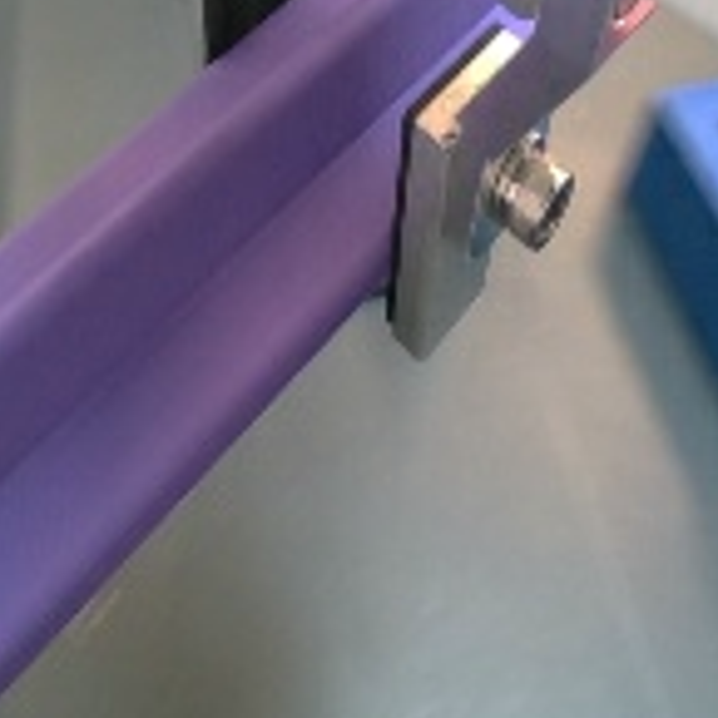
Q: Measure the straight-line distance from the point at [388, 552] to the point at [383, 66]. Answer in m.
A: approximately 0.191 m
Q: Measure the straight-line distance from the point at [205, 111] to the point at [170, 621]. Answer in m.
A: approximately 0.195 m
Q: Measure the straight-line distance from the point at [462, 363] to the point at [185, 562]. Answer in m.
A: approximately 0.143 m
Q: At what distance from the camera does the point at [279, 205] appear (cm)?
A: approximately 14.4 cm
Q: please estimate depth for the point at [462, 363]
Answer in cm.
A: approximately 36.1 cm
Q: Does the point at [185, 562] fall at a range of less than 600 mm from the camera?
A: yes
